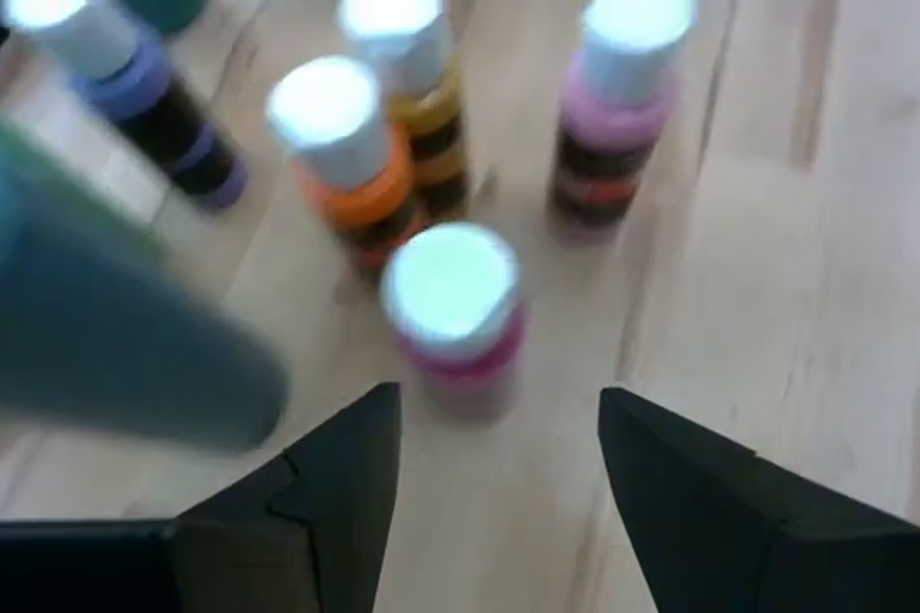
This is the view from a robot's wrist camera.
(1) Which direction, right or left, do you sweep the purple bottle at (108, 50) to get it farther from the gripper, as the camera sees it?
Solution: Left.
(2) In the camera image, is it false that the pink paint bottle at (619, 87) isn't on the purple bottle at (108, 50)'s right?
Solution: Yes.
(3) With x counting up from the image's left edge, would assigning the pink paint bottle at (619, 87)'s x to the orange bottle at (346, 145) by mistake give an x that is too small or too large?
Solution: Too large.
